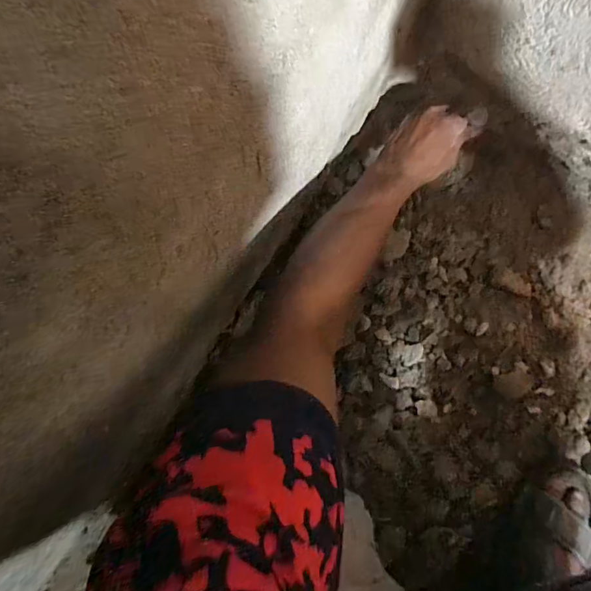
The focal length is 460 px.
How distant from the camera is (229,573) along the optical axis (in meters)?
0.173

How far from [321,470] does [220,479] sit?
5.3cm

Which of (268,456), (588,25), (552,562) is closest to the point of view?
(268,456)

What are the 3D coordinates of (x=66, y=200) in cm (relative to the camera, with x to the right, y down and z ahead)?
(-6.2, -2.6, 12.8)

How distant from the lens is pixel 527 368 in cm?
60.6

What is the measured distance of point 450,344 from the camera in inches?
24.51

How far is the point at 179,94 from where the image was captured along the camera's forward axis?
14.4 centimetres

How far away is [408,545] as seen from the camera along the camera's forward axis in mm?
602

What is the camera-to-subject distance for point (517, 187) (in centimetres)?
59.4

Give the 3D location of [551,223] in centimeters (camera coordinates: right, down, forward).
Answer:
(35.3, -9.9, 60.5)

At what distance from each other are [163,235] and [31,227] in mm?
79

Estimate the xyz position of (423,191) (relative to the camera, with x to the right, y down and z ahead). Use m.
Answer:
(0.174, -0.141, 0.604)

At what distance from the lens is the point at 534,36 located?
0.385 m

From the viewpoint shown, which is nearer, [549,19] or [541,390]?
[549,19]

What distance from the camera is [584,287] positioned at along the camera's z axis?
62.8cm

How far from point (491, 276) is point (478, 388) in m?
0.153

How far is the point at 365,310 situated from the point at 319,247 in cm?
27.2

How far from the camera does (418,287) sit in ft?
2.032

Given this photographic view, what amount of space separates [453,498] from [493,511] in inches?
2.05

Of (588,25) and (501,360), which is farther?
(501,360)

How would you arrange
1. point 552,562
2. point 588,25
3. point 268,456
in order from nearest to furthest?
point 268,456 → point 588,25 → point 552,562

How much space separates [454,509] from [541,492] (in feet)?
0.370

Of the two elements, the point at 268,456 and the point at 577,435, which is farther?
the point at 577,435
